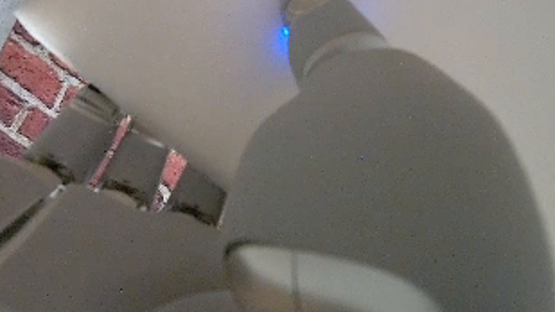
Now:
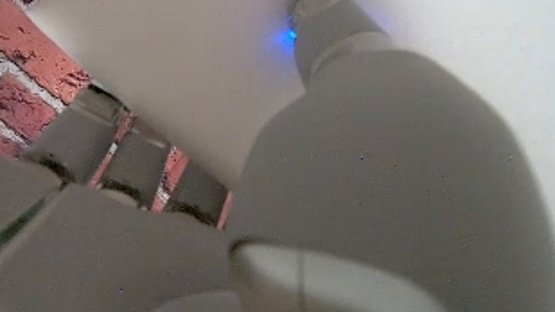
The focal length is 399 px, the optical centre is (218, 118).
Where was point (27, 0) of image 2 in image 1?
hidden
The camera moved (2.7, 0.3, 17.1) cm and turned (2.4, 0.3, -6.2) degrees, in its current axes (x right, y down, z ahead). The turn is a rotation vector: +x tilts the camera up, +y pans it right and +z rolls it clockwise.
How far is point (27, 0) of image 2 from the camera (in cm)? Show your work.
In image 1: hidden, so can't triangulate
Depth by eye ≈ 50.8 cm
